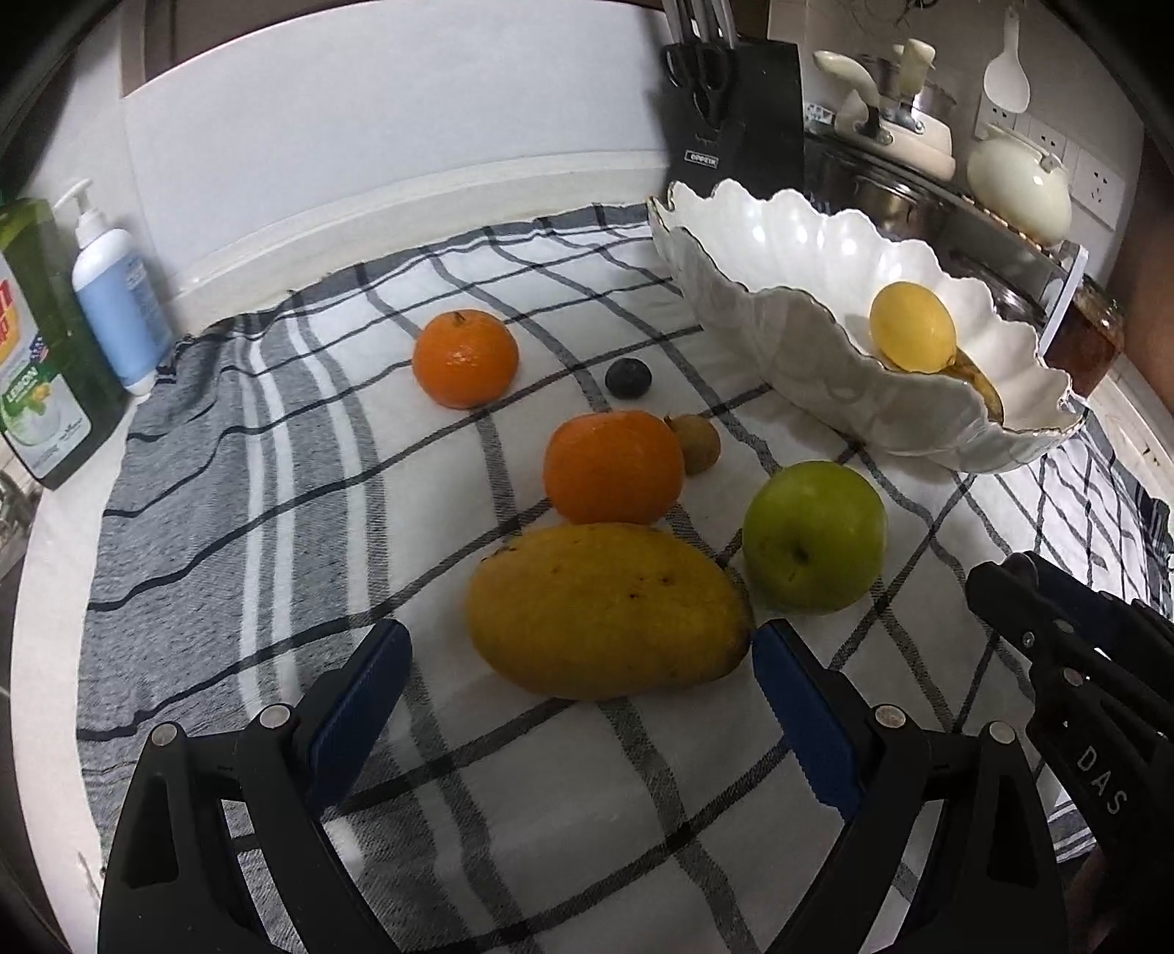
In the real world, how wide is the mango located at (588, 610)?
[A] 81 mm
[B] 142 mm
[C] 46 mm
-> C
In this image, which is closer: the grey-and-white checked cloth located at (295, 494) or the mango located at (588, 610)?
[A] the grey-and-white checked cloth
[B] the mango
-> B
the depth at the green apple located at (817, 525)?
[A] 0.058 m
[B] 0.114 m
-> B
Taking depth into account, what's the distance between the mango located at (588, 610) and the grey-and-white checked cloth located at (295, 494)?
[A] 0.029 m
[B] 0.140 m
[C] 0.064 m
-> B
